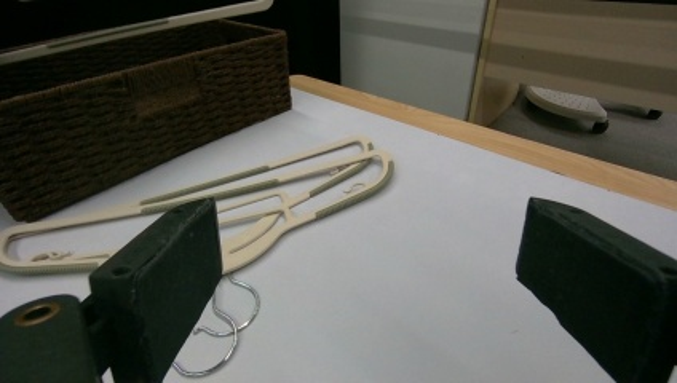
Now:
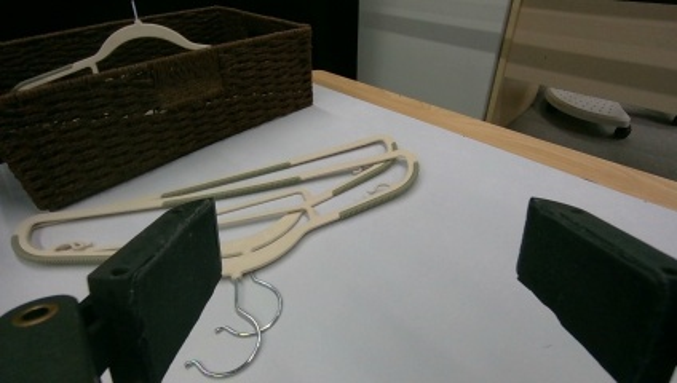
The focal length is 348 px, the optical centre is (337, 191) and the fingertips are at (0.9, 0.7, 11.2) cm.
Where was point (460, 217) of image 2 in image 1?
[434, 213]
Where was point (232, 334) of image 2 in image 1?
[209, 334]
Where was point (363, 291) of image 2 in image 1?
[338, 287]
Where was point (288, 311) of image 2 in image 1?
[265, 310]
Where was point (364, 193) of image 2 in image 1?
[341, 193]
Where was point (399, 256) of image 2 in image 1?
[374, 252]
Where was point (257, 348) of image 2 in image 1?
[234, 347]
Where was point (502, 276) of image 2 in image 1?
[486, 272]
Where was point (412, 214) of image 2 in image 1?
[387, 212]
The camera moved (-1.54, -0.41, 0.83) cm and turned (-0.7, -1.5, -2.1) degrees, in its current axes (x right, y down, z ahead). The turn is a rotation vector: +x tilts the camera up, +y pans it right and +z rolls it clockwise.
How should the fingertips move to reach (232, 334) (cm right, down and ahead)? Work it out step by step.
Match in image 1: (209, 334)
Lens distortion: small
Corrected for the turn = (209, 334) rotated by (0.7, 1.5, 2.1) degrees = (215, 323)
Parallax in x = 215 - 232 = -17 px
Pixels from centre = 215 - 337 = -122 px
Depth = (focal length * move right - pixels from centre * move ahead) / parallax = (348 * (-1.54) - (-122) * 0.83) / (-17) = (-535.92 - (-101.26)) / (-17) = -434.66 / (-17) = 25.6 cm
Right of the camera = (x - centre x) * depth / focal length = (232 - 337) * 25.6 / 348 = -7.7 cm
Down from the camera = (y - centre y) * depth / focal length = (334 - 191) * 25.6 / 348 = 10.5 cm
From the fingertips = (right, down, depth) - fingertips = (-7.7, 10.5, 25.6) - (0.9, 0.7, 11.2) = (-8.6, 9.8, 14.4) cm
Between the fingers? no
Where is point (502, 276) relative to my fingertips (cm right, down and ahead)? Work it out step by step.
Match in image 1: (486, 272)
Lens distortion: small
Corrected for the turn = (486, 272) rotated by (0.7, 1.5, 2.1) degrees = (493, 274)
Parallax in x = 493 - 502 = -9 px, too small to triangulate
Depth ~ 27.9 cm
Right of the camera = (x - centre x) * depth / focal length = (502 - 337) * 27.9 / 348 = 13.2 cm
Down from the camera = (y - centre y) * depth / focal length = (276 - 191) * 27.9 / 348 = 6.8 cm
From the fingertips = (right, down, depth) - fingertips = (13.2, 6.8, 27.9) - (0.9, 0.7, 11.2) = (12.3, 6.1, 16.7) cm
Between the fingers? no
